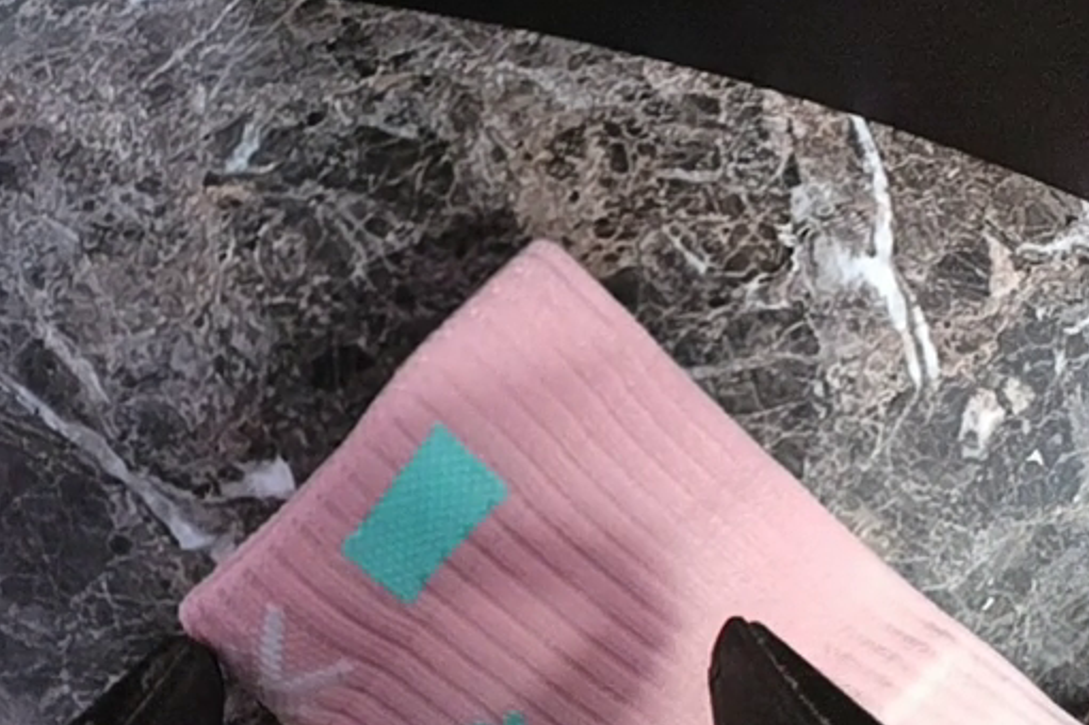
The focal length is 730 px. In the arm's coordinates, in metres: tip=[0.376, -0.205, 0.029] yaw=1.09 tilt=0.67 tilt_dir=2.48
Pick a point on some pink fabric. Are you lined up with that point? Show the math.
Pink fabric: pixel (646, 527)
Spot straight below the gripper: (459, 654)
Error right in the picture: about 0.029 m
Error up in the picture: about 0.017 m
Picture right, in the arm's axes = (cos(yaw), sin(yaw)) = (cos(1.09), sin(1.09)) = (0.462, 0.887)
Picture up, in the arm's axes = (-sin(yaw), cos(yaw)) = (-0.887, 0.462)
Move = error right * picture right + error up * picture up = 0.029 * (0.462, 0.887) + 0.017 * (-0.887, 0.462) = (-0.002, 0.034) m
New position = tip + move = (0.376, -0.205) + (-0.002, 0.034) = (0.374, -0.171) m
Length of the move = sqrt((-0.002)^2 + 0.034^2) = 0.034 m
Lined up (within 0.02 m)? 0.034 >= 0.02, so no
